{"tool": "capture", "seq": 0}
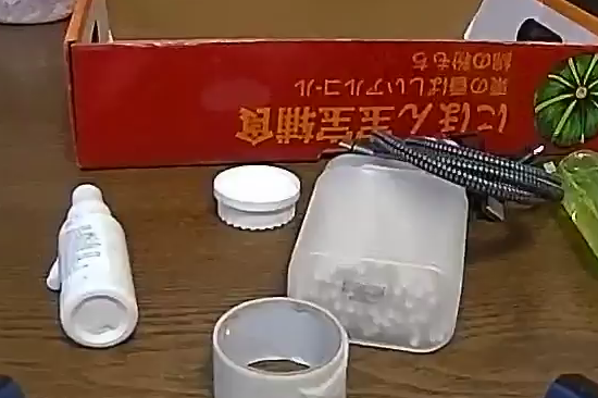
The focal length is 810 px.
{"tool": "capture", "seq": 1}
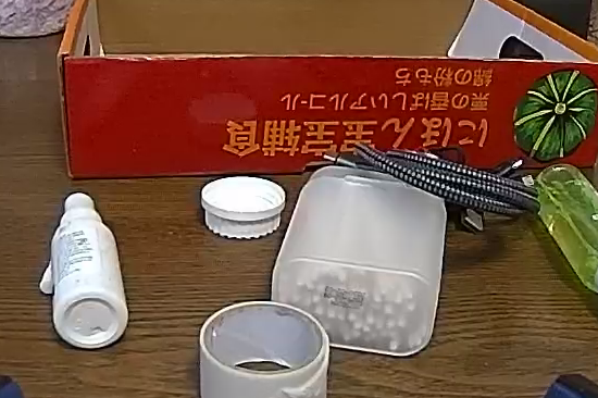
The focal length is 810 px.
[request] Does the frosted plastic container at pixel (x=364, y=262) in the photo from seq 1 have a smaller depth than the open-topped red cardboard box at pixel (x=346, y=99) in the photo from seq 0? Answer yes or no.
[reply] yes
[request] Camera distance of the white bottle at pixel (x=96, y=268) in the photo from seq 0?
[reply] approximately 28.9 cm
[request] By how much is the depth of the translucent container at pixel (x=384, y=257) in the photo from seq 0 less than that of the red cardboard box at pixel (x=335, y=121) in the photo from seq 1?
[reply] 15.9 cm
